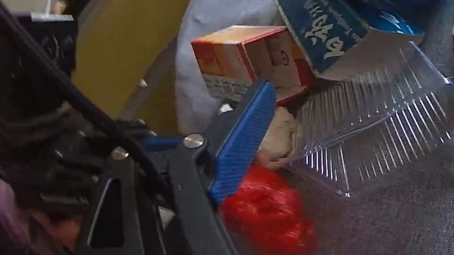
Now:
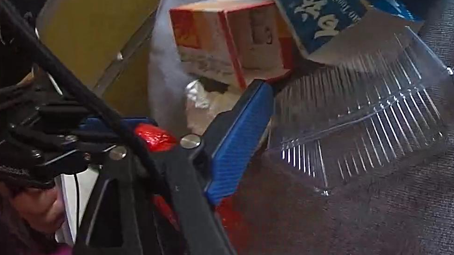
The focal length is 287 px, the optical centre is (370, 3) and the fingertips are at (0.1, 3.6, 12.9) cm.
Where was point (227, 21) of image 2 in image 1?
[245, 51]
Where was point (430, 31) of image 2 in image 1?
[431, 41]
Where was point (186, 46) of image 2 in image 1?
[211, 74]
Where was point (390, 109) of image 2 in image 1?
[395, 115]
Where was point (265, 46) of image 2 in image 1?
[283, 67]
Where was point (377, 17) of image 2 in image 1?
[377, 36]
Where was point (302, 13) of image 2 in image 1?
[312, 37]
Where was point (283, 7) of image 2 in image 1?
[295, 32]
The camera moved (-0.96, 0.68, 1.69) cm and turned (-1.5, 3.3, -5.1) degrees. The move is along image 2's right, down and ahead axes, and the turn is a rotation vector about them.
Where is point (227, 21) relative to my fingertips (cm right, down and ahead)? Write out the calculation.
Match in image 1: (245, 51)
Lens distortion: noticeable, but triangulation still works here
Without the rotation = (245, 51) rotated by (1.5, -3.3, 5.1) degrees = (222, 32)
Disparity in y = 32 - 21 = 11 px
Pixels from centre = 32 - 3 = 29 px
Depth = (focal length · move down - pixels from centre · move ahead) / disparity = (287 · 0.68 - 29 · 1.69) / 11 = (195.16 - 49.01) / 11 = 146.15 / 11 = 13.3 cm
Right of the camera ≈ -7.3 cm
Down from the camera ≈ 0.9 cm
Offset = (right, down, depth) - fingertips = (-7.3, 0.9, 13.3) - (0.1, 3.6, 12.9) = (-7.4, -2.7, 0.4) cm
Between the fingers? no
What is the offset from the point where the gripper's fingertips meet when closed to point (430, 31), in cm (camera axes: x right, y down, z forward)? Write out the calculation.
Match in image 1: (431, 41)
Lens distortion: small
Without the rotation = (431, 41) rotated by (1.5, -3.3, 5.1) degrees = (411, 38)
Disparity in x = 411 - 430 = -19 px
Pixels from centre = 411 - 370 = 41 px
Depth = (focal length · move right - pixels from centre · move ahead) / disparity = (287 · (-0.96) - 41 · 1.69) / (-19) = (-275.52 - 69.29) / (-19) = -344.81 / (-19) = 18.1 cm
Right of the camera = (x - centre x) · depth / focal length = (430 - 370) · 18.1 / 287 = 3.8 cm
Down from the camera = (y - centre y) · depth / focal length = (31 - 3) · 18.1 / 287 = 1.8 cm
Offset = (right, down, depth) - fingertips = (3.8, 1.8, 18.1) - (0.1, 3.6, 12.9) = (3.7, -1.8, 5.2) cm
Between the fingers? no
